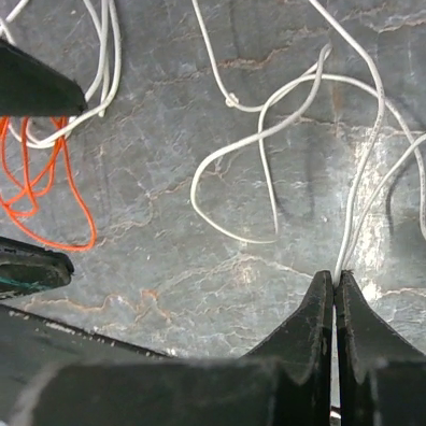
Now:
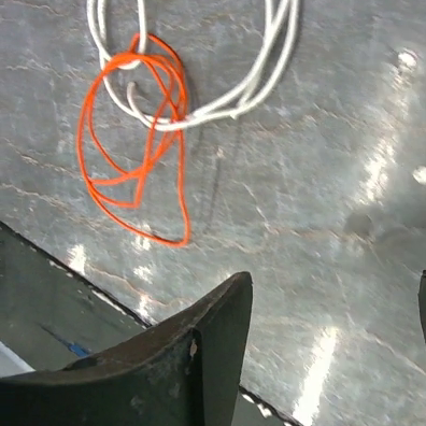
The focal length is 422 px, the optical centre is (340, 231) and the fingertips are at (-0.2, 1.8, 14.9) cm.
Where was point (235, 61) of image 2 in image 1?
[91, 73]
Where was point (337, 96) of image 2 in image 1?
[160, 67]
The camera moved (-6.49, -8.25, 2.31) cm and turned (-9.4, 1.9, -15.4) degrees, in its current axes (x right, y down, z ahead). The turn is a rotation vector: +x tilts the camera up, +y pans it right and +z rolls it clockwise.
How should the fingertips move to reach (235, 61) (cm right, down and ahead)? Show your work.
In image 1: (91, 73)
Lens distortion: small
With the camera's turn undone = (91, 73) rotated by (9.4, -1.9, 15.4) degrees = (114, -88)
Shift in y = -88 - 61 = -149 px
Pixels from centre = -88 - 231 = -319 px
Depth = (focal length × move down - pixels from centre × move ahead) / shift = (422 × (-8.25) - (-319) × 2.31) / (-149) = (-3481.5 - (-736.89)) / (-149) = -2744.61 / (-149) = 18.4 cm
Right of the camera = (x - centre x) × depth / focal length = (235 - 340) × 18.4 / 422 = -4.6 cm
Down from the camera = (y - centre y) × depth / focal length = (61 - 231) × 18.4 / 422 = -7.4 cm
Offset = (right, down, depth) - fingertips = (-4.6, -7.4, 18.4) - (-0.2, 1.8, 14.9) = (-4.4, -9.2, 3.5) cm
Would the fingertips close on that exact spot? no
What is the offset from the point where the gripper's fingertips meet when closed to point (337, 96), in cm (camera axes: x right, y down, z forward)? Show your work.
In image 1: (160, 67)
Lens distortion: small
With the camera's turn undone = (160, 67) rotated by (9.4, -1.9, 15.4) degrees = (191, -72)
Shift in y = -72 - 96 = -168 px
Pixels from centre = -72 - 231 = -303 px
Depth = (focal length × move down - pixels from centre × move ahead) / shift = (422 × (-8.25) - (-303) × 2.31) / (-168) = (-3481.5 - (-699.93)) / (-168) = -2781.57 / (-168) = 16.6 cm
Right of the camera = (x - centre x) × depth / focal length = (337 - 340) × 16.6 / 422 = -0.1 cm
Down from the camera = (y - centre y) × depth / focal length = (96 - 231) × 16.6 / 422 = -5.3 cm
Offset = (right, down, depth) - fingertips = (-0.1, -5.3, 16.6) - (-0.2, 1.8, 14.9) = (0.1, -7.1, 1.7) cm
Would the fingertips close on that exact spot? no
